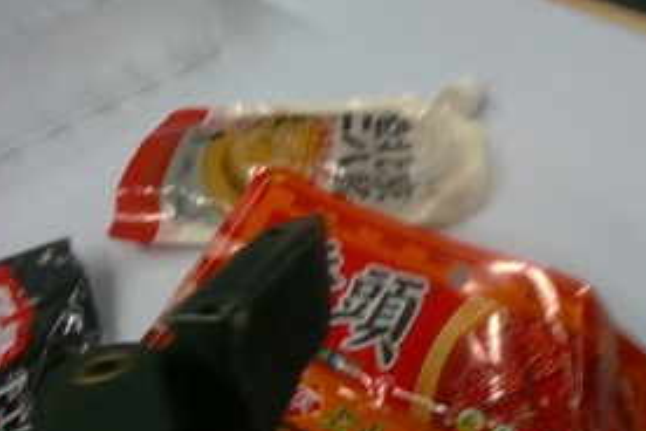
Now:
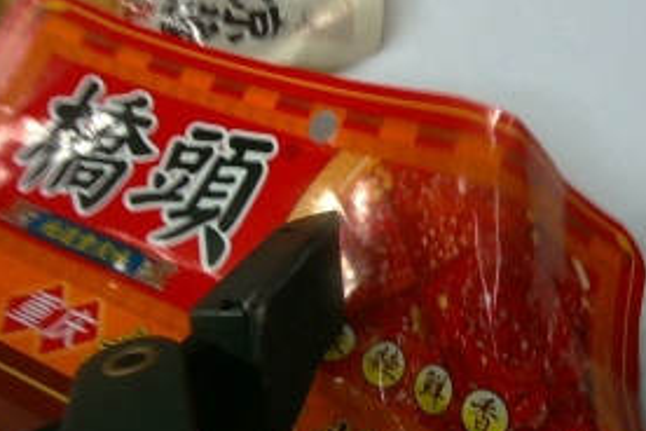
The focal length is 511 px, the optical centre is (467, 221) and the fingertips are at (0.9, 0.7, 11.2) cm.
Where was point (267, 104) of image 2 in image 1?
[420, 256]
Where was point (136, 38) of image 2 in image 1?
[329, 203]
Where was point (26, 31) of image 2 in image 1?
[260, 194]
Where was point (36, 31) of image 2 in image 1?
[266, 194]
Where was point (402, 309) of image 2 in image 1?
[516, 403]
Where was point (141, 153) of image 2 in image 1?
[334, 282]
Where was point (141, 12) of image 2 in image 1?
[320, 177]
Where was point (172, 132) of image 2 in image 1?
[354, 269]
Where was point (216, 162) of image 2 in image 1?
[386, 294]
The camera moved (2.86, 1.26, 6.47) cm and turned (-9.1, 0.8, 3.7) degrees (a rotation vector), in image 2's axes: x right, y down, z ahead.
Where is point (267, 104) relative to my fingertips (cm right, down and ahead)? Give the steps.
In image 1: (420, 256)
Lens distortion: small
Without the rotation = (420, 256) rotated by (9.1, -0.8, -3.7) degrees = (412, 178)
Shift in x = 412 - 267 = 145 px
Pixels from centre = 412 - 467 = -55 px
Depth = (focal length * move right - pixels from centre * move ahead) / shift = (511 * 2.86 - (-55) * 6.47) / 145 = (1461.46 - (-355.85)) / 145 = 1817.31 / 145 = 12.5 cm
Right of the camera = (x - centre x) * depth / focal length = (267 - 467) * 12.5 / 511 = -4.9 cm
Down from the camera = (y - centre y) * depth / focal length = (104 - 221) * 12.5 / 511 = -2.9 cm
Offset = (right, down, depth) - fingertips = (-4.9, -2.9, 12.5) - (0.9, 0.7, 11.2) = (-5.8, -3.6, 1.3) cm
Is that point where the fingertips would close? no
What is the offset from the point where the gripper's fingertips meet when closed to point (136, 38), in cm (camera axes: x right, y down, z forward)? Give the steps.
In image 1: (329, 203)
Lens distortion: small
Without the rotation = (329, 203) rotated by (9.1, -0.8, -3.7) degrees = (315, 130)
Shift in x = 315 - 136 = 179 px
Pixels from centre = 315 - 467 = -152 px
Depth = (focal length * move right - pixels from centre * move ahead) / shift = (511 * 2.86 - (-152) * 6.47) / 179 = (1461.46 - (-983.44)) / 179 = 2444.9 / 179 = 13.7 cm
Right of the camera = (x - centre x) * depth / focal length = (136 - 467) * 13.7 / 511 = -8.9 cm
Down from the camera = (y - centre y) * depth / focal length = (38 - 221) * 13.7 / 511 = -4.9 cm
Offset = (right, down, depth) - fingertips = (-8.9, -4.9, 13.7) - (0.9, 0.7, 11.2) = (-9.8, -5.6, 2.5) cm
Is that point where the fingertips would close? no
